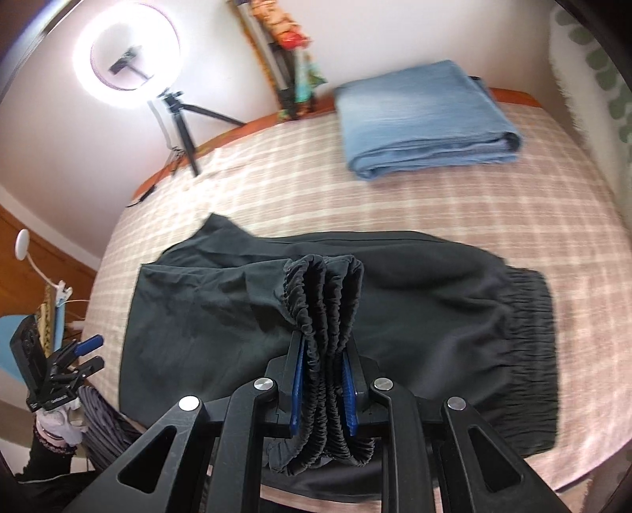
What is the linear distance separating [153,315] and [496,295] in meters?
0.394

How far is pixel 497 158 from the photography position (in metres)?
0.214

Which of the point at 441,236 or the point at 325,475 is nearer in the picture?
the point at 325,475

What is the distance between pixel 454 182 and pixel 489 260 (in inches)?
4.84

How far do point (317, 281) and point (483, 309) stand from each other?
13.3 cm

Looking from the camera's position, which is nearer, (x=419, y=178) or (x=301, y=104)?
(x=419, y=178)

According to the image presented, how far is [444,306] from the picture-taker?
0.165 m

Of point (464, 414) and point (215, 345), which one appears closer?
point (464, 414)

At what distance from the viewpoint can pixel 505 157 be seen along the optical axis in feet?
0.686

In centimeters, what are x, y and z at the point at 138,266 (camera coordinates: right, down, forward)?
(-35.6, -1.3, 38.4)

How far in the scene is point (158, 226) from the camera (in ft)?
1.345

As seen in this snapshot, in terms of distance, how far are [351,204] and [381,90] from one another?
0.227 meters

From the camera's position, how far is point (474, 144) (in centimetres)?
20.9

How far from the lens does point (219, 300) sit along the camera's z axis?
22.4cm

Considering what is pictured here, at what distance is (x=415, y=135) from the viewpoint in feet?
0.755

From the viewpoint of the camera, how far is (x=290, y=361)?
0.086m

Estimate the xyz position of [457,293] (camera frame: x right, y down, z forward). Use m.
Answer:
(0.103, 0.015, 0.161)

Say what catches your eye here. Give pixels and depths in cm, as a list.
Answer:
- pants [221, 308]: 22.1 cm
- bunched elastic waistband [324, 292]: 9.9 cm
